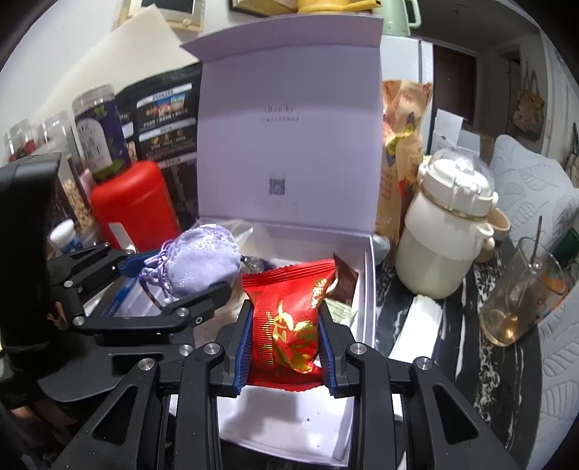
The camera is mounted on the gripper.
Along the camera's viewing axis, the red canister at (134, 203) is 19 centimetres out.
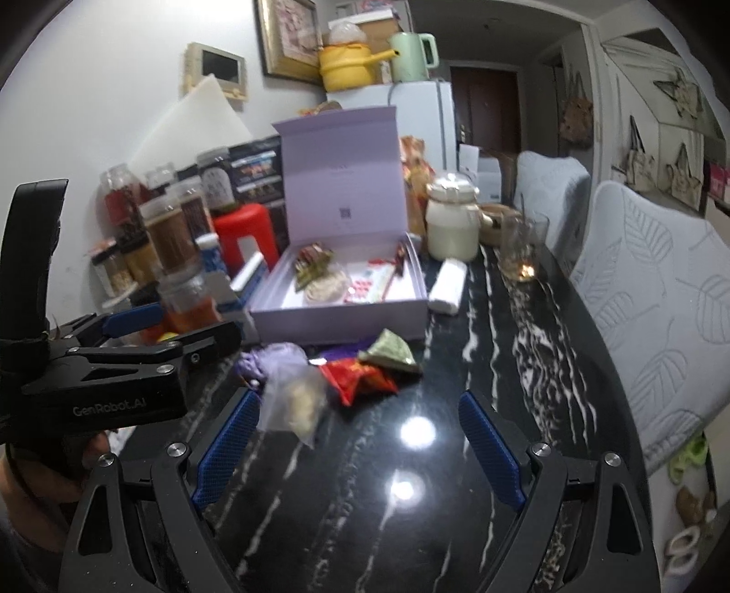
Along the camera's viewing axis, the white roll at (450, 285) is 40 centimetres out.
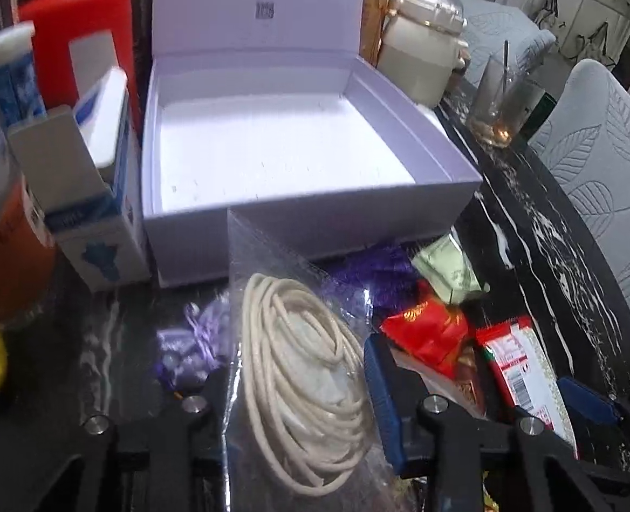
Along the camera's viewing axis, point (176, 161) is 24 centimetres out.
